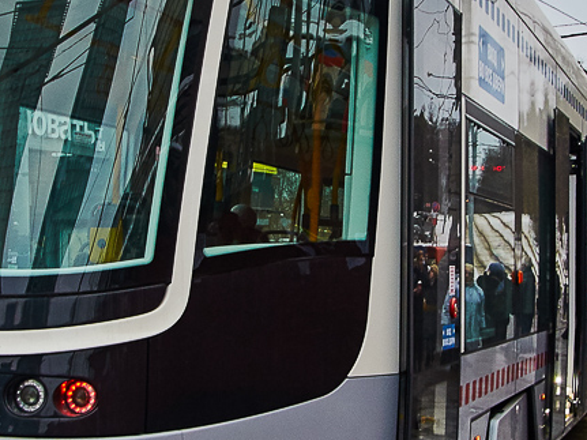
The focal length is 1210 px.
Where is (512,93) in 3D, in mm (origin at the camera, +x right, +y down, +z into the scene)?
(1158, -669, 6359)

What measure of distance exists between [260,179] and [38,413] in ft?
3.20

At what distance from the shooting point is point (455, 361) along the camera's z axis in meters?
4.87

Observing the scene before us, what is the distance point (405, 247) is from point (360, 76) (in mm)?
619

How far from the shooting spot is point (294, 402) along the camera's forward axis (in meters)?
3.82

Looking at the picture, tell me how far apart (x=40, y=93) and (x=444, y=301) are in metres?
1.91

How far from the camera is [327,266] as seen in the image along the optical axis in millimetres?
3976

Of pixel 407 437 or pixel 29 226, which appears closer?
pixel 29 226

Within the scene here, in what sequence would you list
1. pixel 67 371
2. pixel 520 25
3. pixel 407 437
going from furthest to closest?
pixel 520 25, pixel 407 437, pixel 67 371

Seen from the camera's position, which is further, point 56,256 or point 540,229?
point 540,229

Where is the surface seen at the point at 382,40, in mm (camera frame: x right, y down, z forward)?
(313, -636, 4258)

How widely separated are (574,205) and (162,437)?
575cm

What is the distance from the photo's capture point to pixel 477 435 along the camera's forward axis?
212 inches

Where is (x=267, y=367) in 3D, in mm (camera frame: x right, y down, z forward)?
(-80, 454, 3741)

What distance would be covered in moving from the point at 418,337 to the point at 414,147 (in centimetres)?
69

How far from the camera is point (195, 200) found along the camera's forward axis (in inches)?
139

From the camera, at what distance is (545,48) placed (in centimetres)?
765

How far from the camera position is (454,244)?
4851mm

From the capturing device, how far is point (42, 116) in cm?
351

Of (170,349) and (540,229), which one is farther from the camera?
(540,229)

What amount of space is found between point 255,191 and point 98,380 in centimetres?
77

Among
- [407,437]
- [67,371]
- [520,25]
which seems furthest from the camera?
[520,25]

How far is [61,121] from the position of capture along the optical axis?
350 cm
